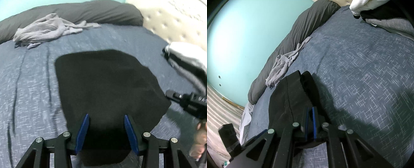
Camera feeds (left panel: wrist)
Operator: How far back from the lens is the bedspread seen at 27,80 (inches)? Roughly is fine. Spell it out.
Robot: nine inches
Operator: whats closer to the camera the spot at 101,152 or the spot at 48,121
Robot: the spot at 101,152
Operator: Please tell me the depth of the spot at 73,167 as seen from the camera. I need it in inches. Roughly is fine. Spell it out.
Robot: five inches
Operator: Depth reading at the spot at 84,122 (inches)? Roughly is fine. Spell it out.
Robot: four inches
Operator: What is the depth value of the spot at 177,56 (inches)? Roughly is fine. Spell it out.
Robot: fourteen inches
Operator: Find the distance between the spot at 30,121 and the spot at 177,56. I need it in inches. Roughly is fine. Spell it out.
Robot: twenty-four inches
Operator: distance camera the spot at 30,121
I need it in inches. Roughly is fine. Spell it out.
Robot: six inches
